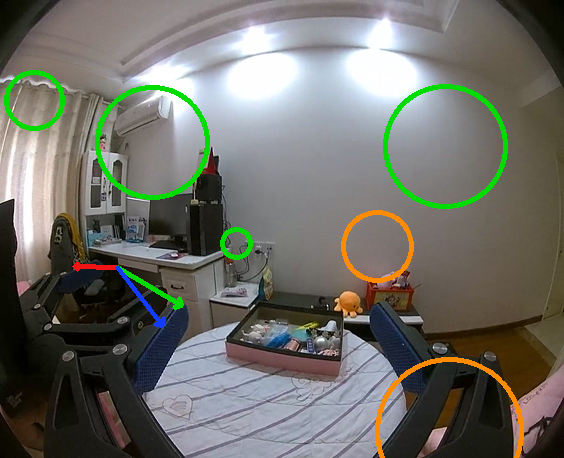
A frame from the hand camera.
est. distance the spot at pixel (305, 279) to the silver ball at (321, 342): 4 ft
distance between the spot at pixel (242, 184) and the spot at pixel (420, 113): 5 ft
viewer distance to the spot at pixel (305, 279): 5 ft
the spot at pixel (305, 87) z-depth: 5 ft
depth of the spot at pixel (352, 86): 4 ft
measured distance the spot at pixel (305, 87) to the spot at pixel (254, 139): 2 ft
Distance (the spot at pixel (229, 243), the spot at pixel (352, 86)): 5 ft
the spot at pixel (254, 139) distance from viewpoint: 5 ft
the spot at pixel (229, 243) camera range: 6 ft
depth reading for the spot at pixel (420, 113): 4 ft
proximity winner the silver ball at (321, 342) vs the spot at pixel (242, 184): The silver ball at (321, 342)
